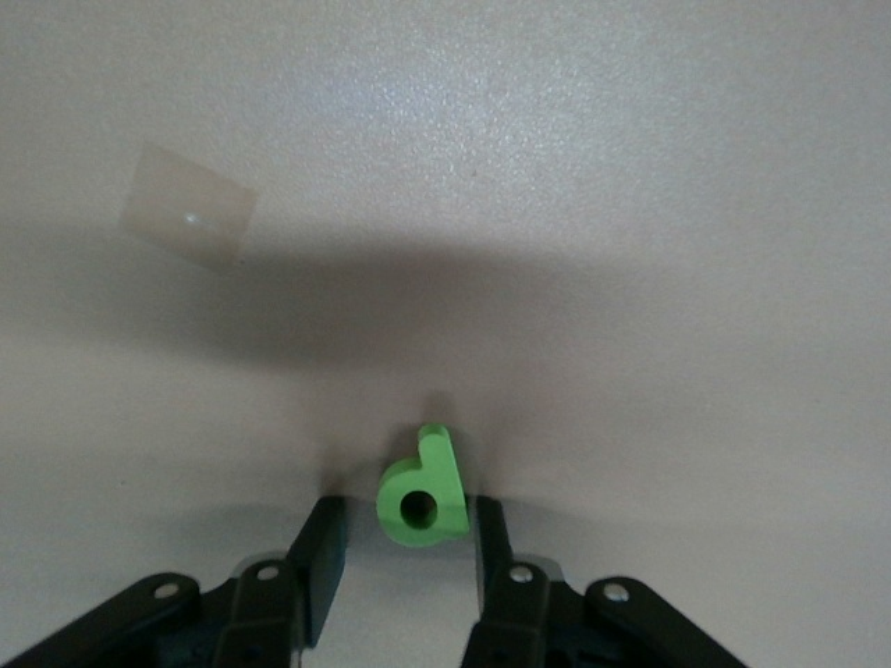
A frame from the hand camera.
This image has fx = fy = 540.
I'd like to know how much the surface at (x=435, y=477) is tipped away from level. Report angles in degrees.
Around 1°.

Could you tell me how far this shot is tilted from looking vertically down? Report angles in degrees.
Around 12°.

